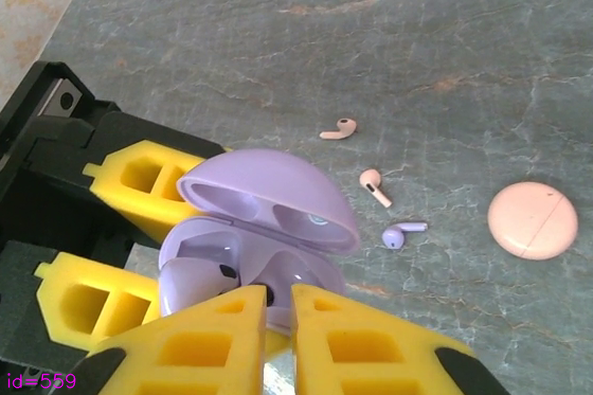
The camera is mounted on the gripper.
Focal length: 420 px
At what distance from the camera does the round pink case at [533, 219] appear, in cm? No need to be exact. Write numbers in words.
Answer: Twenty-six centimetres.
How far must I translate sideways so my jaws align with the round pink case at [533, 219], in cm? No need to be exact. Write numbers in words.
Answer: Right sixteen centimetres.
